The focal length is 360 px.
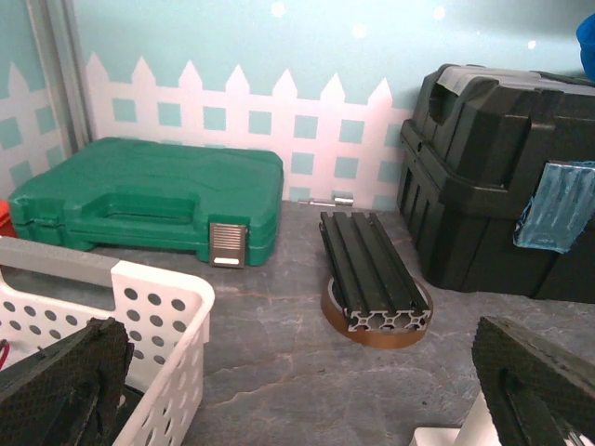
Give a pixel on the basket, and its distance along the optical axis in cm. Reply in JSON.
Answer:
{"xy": [167, 307], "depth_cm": 21.4}

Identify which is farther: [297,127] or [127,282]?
[297,127]

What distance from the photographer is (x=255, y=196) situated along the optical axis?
1.277ft

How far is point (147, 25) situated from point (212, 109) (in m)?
0.119

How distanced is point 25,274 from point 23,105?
0.645 feet

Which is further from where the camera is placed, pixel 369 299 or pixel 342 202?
pixel 342 202

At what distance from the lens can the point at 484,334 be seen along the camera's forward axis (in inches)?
3.54

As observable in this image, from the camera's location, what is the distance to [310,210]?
1.589 ft

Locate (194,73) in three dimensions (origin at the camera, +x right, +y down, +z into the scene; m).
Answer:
(-0.137, -0.194, 0.456)

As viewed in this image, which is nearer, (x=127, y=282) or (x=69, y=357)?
(x=69, y=357)

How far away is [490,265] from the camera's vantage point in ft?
1.101

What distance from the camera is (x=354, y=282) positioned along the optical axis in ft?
1.002

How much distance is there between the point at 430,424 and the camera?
231 mm

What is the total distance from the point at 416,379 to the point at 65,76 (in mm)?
512

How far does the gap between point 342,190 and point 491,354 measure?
17.63 inches

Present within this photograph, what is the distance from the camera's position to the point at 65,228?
1.128 feet

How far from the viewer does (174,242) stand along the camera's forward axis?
352mm

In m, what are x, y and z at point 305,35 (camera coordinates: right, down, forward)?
(0.003, -0.228, 0.429)
